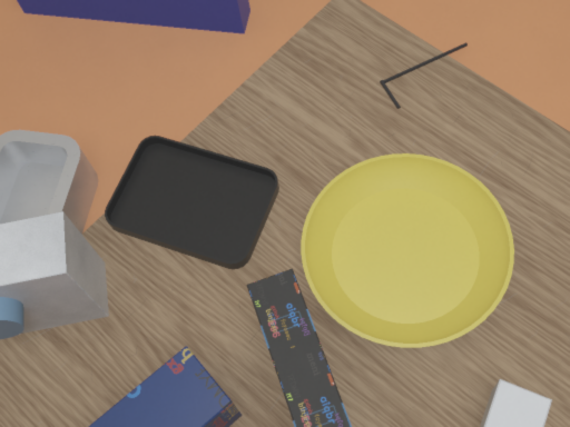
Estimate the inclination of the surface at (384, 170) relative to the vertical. 50 deg.
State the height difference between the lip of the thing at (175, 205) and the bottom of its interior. 0.8 cm.
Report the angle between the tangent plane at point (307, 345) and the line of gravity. 90 deg.
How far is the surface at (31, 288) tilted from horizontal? 90 deg.
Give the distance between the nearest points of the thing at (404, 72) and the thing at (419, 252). 4.8 cm.
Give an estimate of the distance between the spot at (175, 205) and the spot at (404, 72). 19.0 cm.
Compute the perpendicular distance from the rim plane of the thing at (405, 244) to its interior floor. 1.4 cm.
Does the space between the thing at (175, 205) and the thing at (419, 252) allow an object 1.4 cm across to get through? Yep.
